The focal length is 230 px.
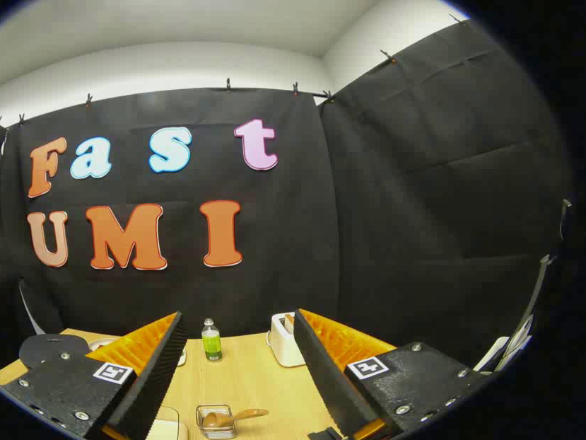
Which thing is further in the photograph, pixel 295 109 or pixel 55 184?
pixel 295 109

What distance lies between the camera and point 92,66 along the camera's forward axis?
26.87 inches

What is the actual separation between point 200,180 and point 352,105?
0.871 m

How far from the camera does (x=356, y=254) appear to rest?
0.985 m

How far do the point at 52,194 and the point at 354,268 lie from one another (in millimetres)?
1486

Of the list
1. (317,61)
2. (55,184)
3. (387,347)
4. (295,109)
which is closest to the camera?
(387,347)

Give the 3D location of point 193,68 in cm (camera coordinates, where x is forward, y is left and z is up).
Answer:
(108.6, 59.0, 117.8)

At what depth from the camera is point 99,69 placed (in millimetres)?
718

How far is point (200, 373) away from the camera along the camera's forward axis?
532 mm

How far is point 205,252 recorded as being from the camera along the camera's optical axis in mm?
872

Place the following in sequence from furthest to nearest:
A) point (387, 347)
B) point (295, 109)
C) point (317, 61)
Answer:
point (317, 61)
point (295, 109)
point (387, 347)

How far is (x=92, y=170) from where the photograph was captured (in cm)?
68.4

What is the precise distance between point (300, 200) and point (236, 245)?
36.8cm

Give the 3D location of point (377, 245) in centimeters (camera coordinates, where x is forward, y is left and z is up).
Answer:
(89.8, -36.1, -12.1)

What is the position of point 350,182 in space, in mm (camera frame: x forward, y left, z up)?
(1035, -281, 193)

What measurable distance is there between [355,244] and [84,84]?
1902mm

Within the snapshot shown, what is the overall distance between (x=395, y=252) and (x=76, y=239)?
1.352 meters

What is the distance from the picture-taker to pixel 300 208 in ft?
3.378

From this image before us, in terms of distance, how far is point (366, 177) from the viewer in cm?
95.8

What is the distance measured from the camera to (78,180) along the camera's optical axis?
0.652 m

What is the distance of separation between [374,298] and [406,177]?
1.840 feet

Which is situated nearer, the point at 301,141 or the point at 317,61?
the point at 301,141

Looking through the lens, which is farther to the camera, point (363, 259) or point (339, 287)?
point (339, 287)
